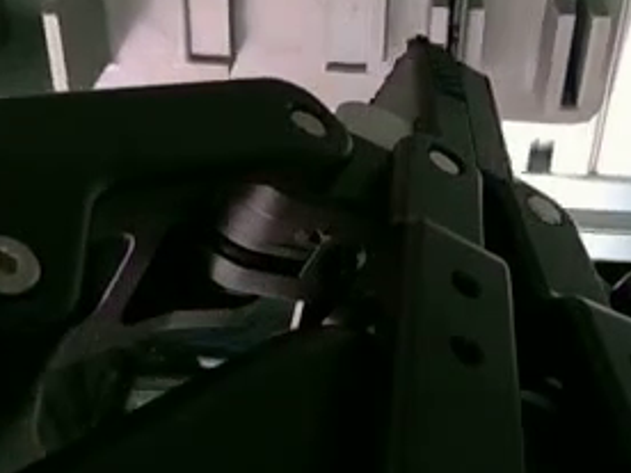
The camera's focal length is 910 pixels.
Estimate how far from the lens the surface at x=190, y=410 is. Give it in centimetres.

About 7.7 cm.

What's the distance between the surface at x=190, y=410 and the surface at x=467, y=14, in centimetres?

My estimate is 19.8 cm.

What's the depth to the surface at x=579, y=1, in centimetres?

About 26.1 cm.

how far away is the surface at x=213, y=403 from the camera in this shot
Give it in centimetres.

Roughly 7.9 cm.

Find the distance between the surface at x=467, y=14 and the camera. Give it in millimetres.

Estimated at 251 mm.

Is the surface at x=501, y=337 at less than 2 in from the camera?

no

